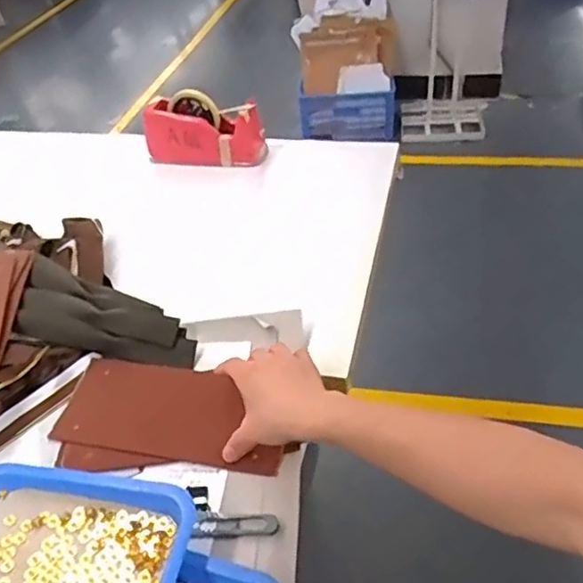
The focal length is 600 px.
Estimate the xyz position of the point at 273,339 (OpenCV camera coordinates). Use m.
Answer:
(-0.021, 0.055, 0.703)

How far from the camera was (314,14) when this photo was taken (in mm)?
2164

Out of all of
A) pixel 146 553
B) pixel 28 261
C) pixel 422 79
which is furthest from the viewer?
pixel 422 79

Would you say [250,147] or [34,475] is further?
[250,147]

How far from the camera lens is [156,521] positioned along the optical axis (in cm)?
53.8

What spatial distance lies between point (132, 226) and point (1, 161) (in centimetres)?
27.3

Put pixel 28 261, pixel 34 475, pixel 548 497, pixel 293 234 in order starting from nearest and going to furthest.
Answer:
pixel 548 497
pixel 34 475
pixel 28 261
pixel 293 234

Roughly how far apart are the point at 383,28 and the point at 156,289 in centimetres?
158.2

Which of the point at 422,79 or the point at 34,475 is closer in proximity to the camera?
the point at 34,475

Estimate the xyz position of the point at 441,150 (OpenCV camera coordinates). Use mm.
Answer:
(593, -558, 2379)

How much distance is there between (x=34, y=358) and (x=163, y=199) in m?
0.435

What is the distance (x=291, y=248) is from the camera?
1.133m

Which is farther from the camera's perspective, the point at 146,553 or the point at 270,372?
the point at 270,372

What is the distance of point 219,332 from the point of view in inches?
28.50

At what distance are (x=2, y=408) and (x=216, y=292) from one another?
1.721 feet

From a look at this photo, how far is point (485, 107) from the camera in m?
2.399

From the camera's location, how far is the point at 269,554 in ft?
1.782

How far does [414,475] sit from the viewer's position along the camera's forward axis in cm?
48.2

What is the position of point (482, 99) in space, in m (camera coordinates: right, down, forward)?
(0.759, -0.762, 2.390)

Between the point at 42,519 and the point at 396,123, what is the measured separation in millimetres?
2020

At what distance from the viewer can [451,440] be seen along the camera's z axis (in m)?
0.460

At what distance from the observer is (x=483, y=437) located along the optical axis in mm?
452

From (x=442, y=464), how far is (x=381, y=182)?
2.160 ft
